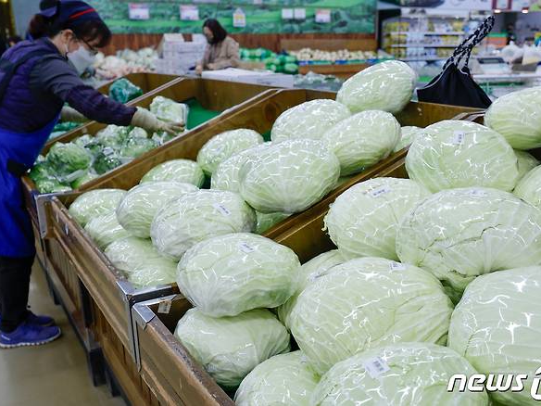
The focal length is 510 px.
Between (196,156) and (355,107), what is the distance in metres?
0.90

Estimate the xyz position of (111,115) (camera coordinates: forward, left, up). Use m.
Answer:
(2.59, 0.82, 0.45)

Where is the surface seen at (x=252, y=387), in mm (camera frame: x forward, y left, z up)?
(1128, 40, -413)

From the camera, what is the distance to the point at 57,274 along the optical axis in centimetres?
307

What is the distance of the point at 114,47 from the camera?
8722 millimetres

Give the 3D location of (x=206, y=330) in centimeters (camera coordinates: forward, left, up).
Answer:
(127, 16, -32)

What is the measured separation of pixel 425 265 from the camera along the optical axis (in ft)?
3.58

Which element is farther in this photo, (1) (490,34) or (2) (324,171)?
(1) (490,34)

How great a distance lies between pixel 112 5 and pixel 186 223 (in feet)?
27.0

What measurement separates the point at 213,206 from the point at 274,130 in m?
0.66

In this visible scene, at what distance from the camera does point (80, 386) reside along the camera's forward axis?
261cm

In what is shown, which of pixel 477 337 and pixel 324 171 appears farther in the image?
pixel 324 171

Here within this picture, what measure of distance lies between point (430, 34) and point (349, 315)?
1017 cm

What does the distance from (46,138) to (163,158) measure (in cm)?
81

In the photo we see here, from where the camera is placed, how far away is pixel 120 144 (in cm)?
341

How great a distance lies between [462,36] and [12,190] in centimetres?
976

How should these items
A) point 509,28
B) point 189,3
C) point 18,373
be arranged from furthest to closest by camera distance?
point 509,28 → point 189,3 → point 18,373

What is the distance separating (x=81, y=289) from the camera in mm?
2375

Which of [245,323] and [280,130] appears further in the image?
[280,130]

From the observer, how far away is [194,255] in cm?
134

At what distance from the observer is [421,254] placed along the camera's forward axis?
3.58 feet

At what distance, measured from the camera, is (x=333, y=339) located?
1.01 m

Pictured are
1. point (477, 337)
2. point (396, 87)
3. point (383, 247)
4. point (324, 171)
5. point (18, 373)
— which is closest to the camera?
point (477, 337)
